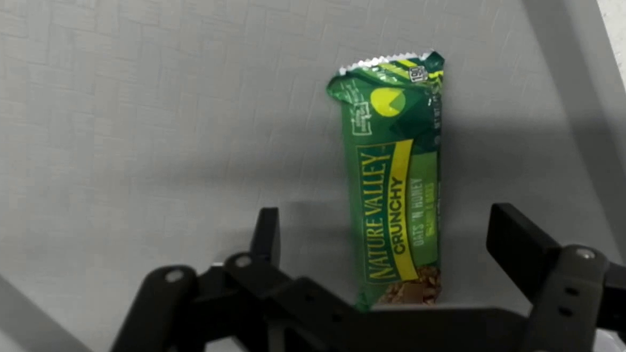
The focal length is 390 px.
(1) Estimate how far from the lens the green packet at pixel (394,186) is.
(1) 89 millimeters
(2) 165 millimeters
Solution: 2
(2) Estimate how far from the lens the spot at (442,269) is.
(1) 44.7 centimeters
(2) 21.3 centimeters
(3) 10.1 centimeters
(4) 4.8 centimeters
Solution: 2
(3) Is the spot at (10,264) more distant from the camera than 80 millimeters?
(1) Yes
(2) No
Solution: 1
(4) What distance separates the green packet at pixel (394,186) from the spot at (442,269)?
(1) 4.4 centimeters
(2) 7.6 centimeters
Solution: 2
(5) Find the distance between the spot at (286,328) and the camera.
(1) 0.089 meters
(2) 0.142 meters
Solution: 1
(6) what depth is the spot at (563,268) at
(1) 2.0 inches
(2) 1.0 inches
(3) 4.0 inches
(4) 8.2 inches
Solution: 3
